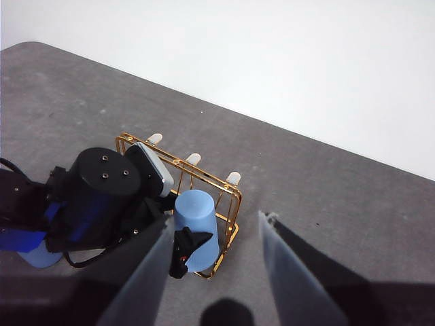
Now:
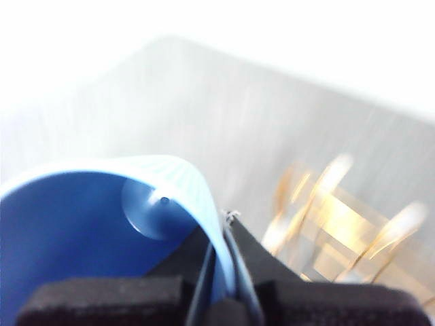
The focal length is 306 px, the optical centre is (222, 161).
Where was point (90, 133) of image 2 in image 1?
out of view
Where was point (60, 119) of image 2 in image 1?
out of view
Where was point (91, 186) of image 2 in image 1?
out of view
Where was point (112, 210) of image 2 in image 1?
out of view
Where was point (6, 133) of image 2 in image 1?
out of view
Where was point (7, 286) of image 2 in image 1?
out of view
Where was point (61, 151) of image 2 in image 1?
out of view
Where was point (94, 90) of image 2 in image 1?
out of view
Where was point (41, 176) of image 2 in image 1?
out of view
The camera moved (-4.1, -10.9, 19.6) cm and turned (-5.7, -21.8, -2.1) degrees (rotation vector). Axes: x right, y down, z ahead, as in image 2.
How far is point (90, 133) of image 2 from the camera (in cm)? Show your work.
In image 1: out of view, so can't triangulate
Estimated depth ≈ 63.5 cm
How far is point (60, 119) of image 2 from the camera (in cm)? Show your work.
In image 1: out of view, so can't triangulate
Estimated depth ≈ 67.0 cm
